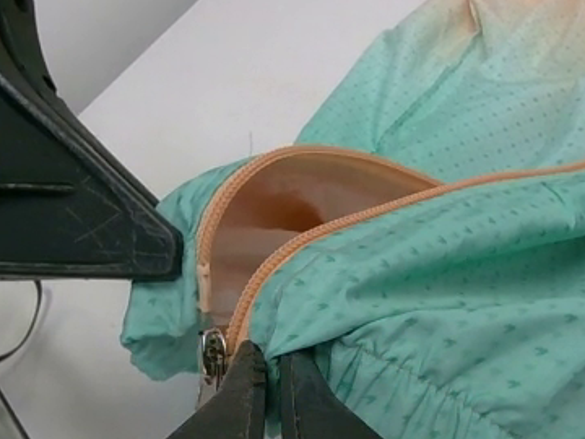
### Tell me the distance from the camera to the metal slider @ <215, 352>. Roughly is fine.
Roughly 15 cm from the viewpoint.

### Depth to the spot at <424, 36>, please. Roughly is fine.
I'd estimate 46 cm.

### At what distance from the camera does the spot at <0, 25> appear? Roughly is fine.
The depth is 20 cm.

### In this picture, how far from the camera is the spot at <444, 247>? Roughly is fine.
It's 17 cm away.

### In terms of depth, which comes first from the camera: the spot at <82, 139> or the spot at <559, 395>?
Closer: the spot at <559, 395>

